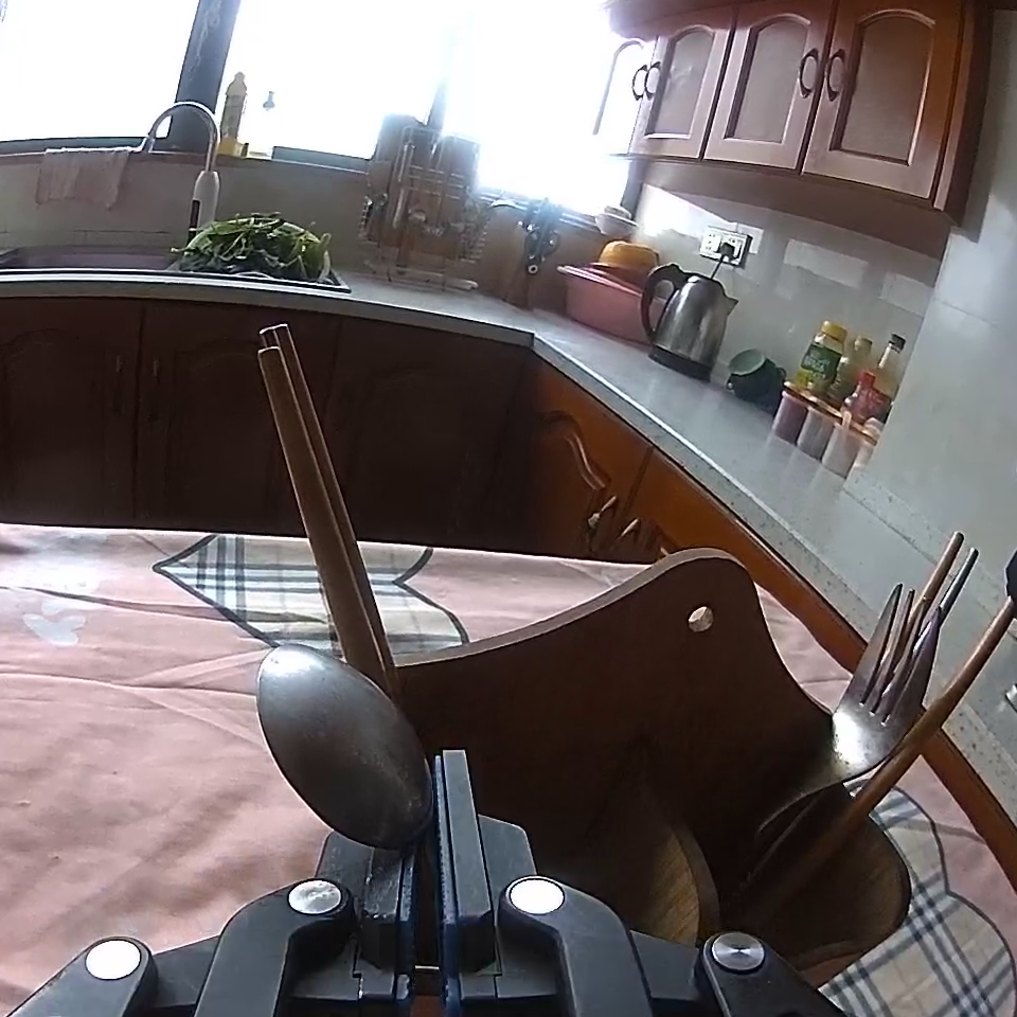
Query: how far away is the metal spoon from the camera in this shot
Tell me briefly.
Result: Looks like 0.091 m.
Query: How much does the metal spoon measure along its longest side? Tell me briefly.
Result: Around 0.036 m long.
Query: Let's figure out how wide the metal spoon is. Answer in a sentence.
Result: That'd be about 0.019 m.
